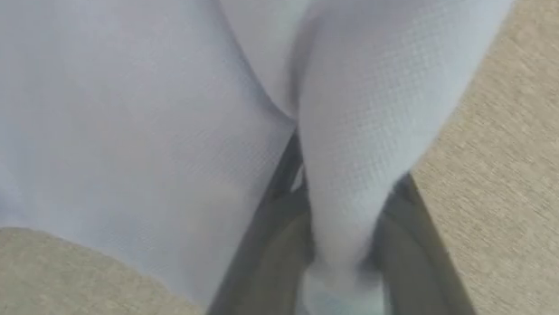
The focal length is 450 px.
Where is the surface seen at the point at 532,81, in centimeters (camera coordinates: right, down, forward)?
(11.6, -3.4, 19.2)

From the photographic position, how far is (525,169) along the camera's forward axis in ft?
0.652

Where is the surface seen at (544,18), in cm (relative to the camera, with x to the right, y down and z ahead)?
(12.2, -6.3, 18.8)

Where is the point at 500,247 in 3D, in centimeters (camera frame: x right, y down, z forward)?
(10.3, 4.2, 20.6)

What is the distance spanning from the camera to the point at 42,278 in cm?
20.5

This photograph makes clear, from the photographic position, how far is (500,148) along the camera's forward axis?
0.642ft

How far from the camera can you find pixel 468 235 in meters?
0.203

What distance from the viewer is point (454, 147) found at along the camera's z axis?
0.634 feet

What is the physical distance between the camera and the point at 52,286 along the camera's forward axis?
8.08 inches

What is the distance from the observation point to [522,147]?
0.197 meters

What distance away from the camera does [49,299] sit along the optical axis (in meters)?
0.207

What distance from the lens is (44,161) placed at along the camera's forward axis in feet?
0.588
